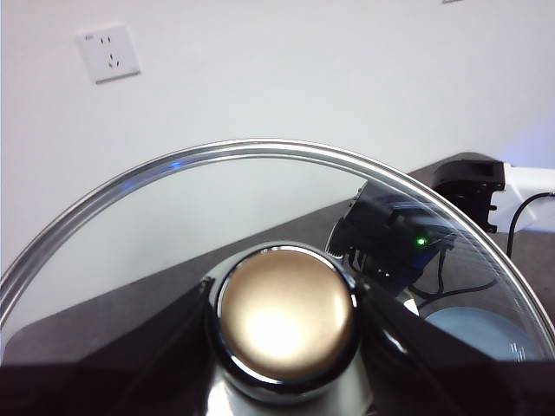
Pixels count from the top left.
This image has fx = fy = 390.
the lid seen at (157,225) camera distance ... 93.2 cm
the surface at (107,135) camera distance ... 79.3 cm
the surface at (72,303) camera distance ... 91.8 cm
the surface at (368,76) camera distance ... 102.0 cm
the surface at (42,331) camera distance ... 84.3 cm
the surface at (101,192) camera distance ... 19.4 cm
